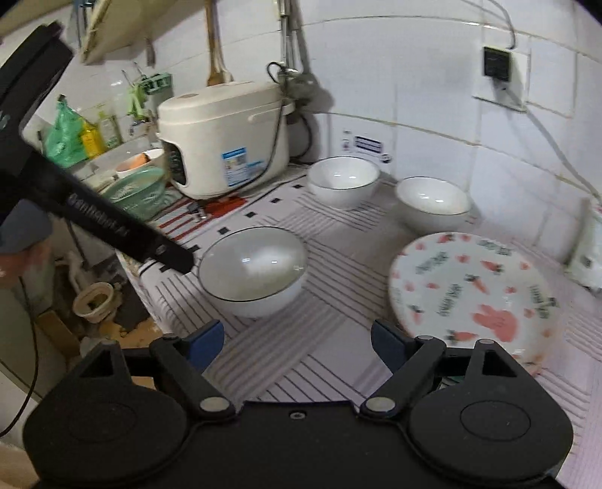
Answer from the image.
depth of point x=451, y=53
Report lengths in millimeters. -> About 288 mm.
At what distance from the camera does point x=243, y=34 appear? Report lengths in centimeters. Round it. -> About 53 cm.
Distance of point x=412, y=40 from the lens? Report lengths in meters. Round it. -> About 0.31 m.
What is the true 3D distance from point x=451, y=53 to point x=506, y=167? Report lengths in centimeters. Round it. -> About 20 cm.
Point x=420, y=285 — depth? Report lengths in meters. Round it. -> About 0.28 m.
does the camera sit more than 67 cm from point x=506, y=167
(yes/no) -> No.
